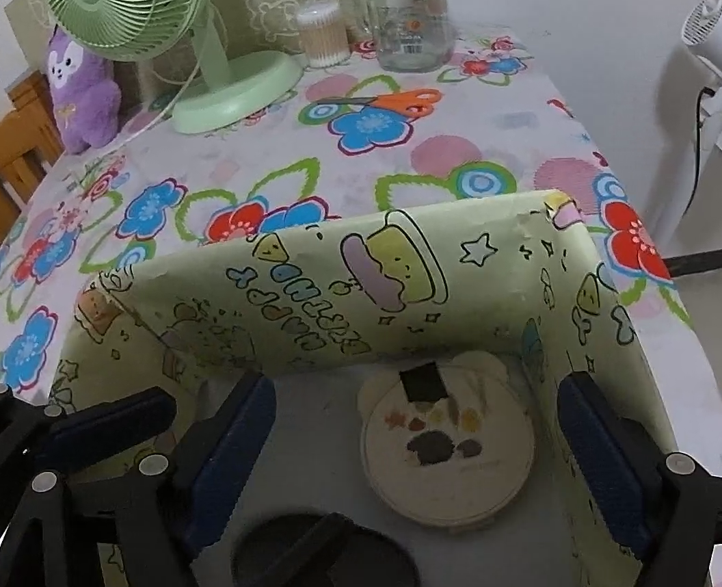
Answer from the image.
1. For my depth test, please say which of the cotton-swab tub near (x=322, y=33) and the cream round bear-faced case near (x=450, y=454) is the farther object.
the cotton-swab tub
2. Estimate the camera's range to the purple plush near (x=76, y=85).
43.0cm
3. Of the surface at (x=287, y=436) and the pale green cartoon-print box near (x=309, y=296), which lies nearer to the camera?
the pale green cartoon-print box near (x=309, y=296)
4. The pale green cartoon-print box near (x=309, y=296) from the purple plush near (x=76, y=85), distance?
54.2cm
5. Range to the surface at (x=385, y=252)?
14.6cm
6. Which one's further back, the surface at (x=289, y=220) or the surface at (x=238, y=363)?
the surface at (x=289, y=220)
